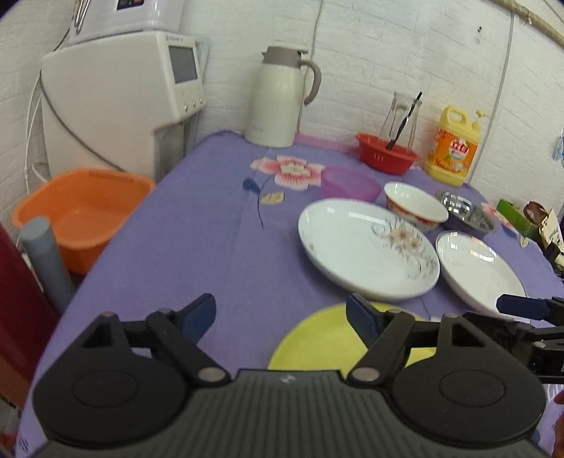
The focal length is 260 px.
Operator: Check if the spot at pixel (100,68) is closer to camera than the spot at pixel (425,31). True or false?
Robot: true
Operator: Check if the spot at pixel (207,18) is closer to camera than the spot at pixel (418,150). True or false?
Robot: true
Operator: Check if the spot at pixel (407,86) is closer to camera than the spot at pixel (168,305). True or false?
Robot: false
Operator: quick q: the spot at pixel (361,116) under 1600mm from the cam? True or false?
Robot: true
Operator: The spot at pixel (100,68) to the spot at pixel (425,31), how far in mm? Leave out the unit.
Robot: 871
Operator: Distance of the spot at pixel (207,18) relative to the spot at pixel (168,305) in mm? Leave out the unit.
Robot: 745
